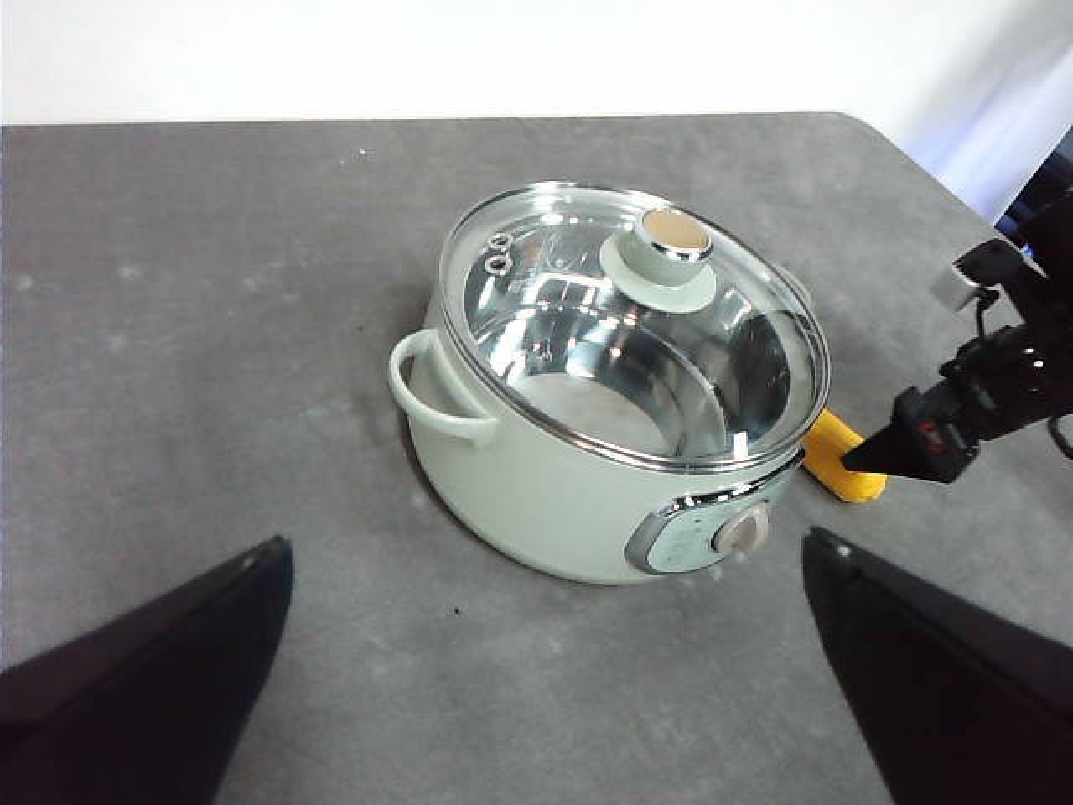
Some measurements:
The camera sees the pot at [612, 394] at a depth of 22.9 in.
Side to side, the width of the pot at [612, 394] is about 8.5 in.
